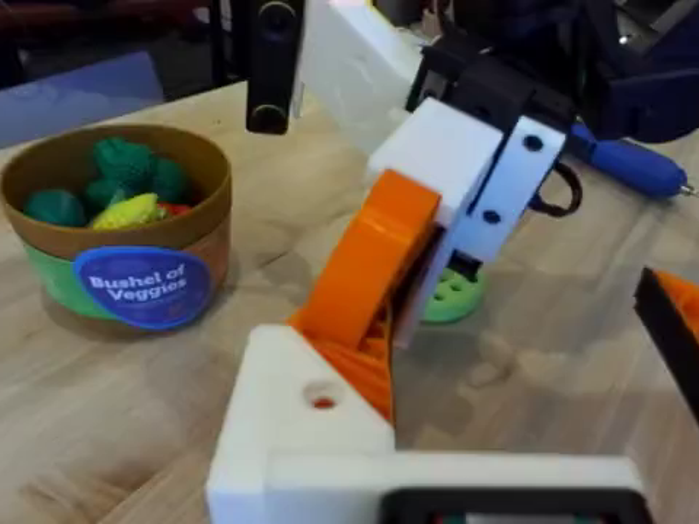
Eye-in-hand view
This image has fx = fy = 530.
Input: distance from camera to the bucket at <117, 240>? Answer in a sentence.
Output: The estimated depth of the bucket at <117, 240> from the camera is 31.1 cm.
